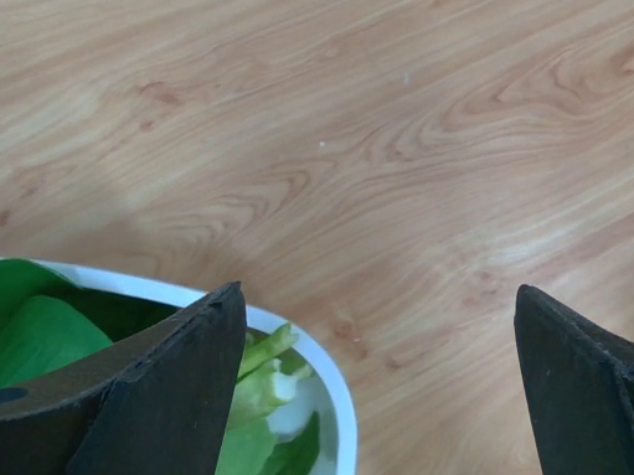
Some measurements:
> Tell me the distance from the viewpoint to pixel (256, 294). In mm, please.
325 millimetres.
> Give me the depth of pixel (504, 361). In mm, please.
321 millimetres.
> distance from pixel (153, 176) to pixel (82, 86) in mm?
65 millimetres.
> If I'm looking through this camera, how far away is pixel (82, 86) in mm?
326 millimetres.
> So how far away from us is pixel (292, 235) in this picture in mm?
324 millimetres.
